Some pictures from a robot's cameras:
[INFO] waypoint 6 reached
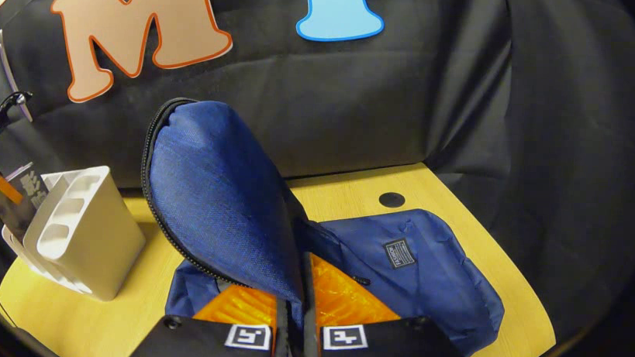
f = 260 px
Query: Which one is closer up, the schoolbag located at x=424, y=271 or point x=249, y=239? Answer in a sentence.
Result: Of the schoolbag located at x=424, y=271 and point x=249, y=239, the shallower in depth is point x=249, y=239.
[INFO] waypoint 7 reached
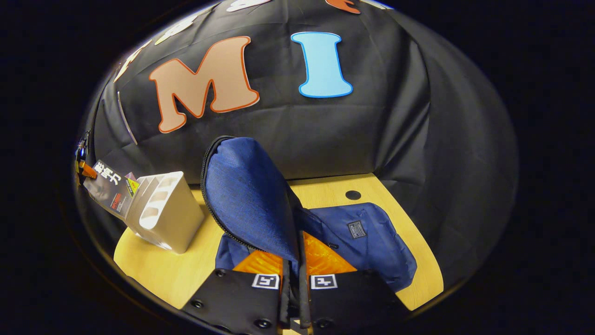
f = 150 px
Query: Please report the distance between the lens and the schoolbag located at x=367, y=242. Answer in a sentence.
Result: In camera coordinates, the schoolbag located at x=367, y=242 has a depth of 26.4 cm.
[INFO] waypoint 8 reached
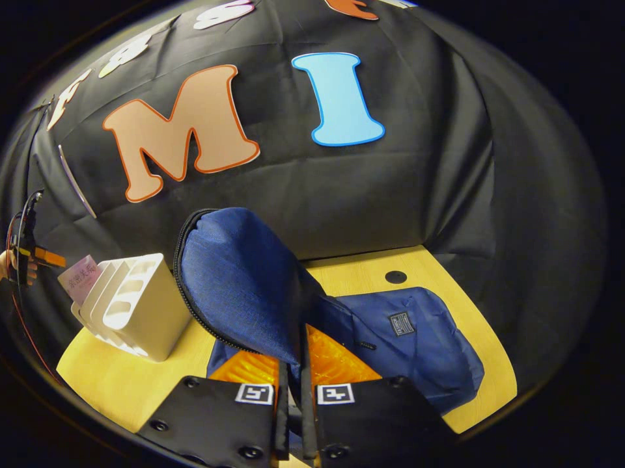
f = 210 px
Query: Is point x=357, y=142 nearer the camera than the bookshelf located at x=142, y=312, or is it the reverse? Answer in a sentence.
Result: Out of point x=357, y=142 and the bookshelf located at x=142, y=312, closest to the camera is the bookshelf located at x=142, y=312.
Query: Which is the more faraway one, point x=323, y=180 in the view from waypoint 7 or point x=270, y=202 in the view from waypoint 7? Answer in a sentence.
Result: Between point x=323, y=180 in the view from waypoint 7 and point x=270, y=202 in the view from waypoint 7, the more distant from the lens is point x=323, y=180 in the view from waypoint 7.
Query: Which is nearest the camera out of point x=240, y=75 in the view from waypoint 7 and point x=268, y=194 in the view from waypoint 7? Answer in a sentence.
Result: From the camera's viewpoint, the closer of point x=240, y=75 in the view from waypoint 7 and point x=268, y=194 in the view from waypoint 7 is point x=268, y=194 in the view from waypoint 7.
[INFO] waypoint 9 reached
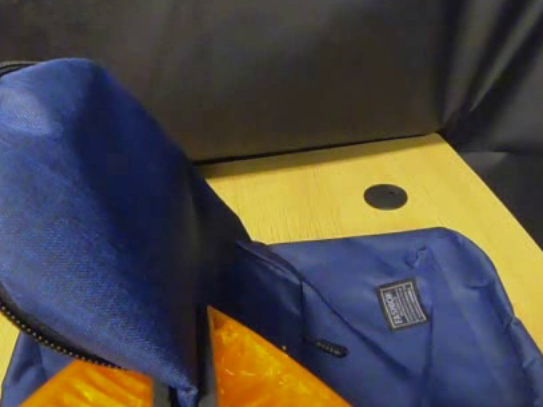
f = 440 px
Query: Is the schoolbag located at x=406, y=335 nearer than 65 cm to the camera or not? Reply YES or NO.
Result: YES.
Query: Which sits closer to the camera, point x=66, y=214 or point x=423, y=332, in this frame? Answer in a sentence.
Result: In the depth comparison of point x=66, y=214 and point x=423, y=332, the closer one is point x=66, y=214.
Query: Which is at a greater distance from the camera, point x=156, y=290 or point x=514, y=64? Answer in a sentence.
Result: Of point x=156, y=290 and point x=514, y=64, the one farther from the camera is point x=514, y=64.
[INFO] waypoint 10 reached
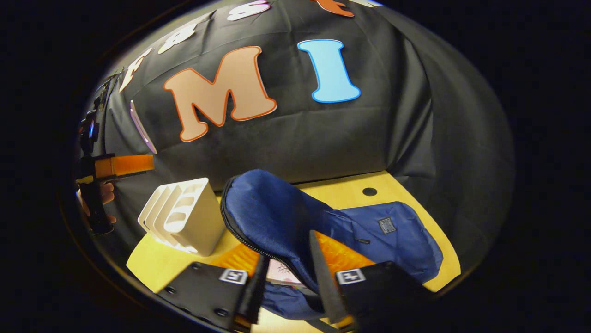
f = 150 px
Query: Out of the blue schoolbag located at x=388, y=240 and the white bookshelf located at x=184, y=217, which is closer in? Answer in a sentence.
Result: In this photo, of the blue schoolbag located at x=388, y=240 and the white bookshelf located at x=184, y=217, the one closer to the camera is the blue schoolbag.
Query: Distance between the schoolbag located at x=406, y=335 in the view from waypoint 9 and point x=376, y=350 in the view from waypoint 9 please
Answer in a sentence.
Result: In the real scene, the schoolbag located at x=406, y=335 in the view from waypoint 9 and point x=376, y=350 in the view from waypoint 9 are separated by 2.8 cm, point to point.
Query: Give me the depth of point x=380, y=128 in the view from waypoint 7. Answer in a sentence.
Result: Relative to the camera, point x=380, y=128 in the view from waypoint 7 sits at a depth of 44.9 cm.
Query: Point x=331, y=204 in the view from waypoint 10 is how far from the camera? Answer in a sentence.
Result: Point x=331, y=204 in the view from waypoint 10 sits 46.7 cm from the camera.
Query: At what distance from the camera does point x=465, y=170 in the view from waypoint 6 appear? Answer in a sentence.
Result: Point x=465, y=170 in the view from waypoint 6 lies at roughly 58.8 cm from the camera.
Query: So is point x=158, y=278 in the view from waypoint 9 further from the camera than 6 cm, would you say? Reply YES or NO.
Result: YES.
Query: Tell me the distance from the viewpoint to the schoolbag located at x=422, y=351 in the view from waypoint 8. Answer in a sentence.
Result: The camera's distance to the schoolbag located at x=422, y=351 in the view from waypoint 8 comes out to 23.5 cm.
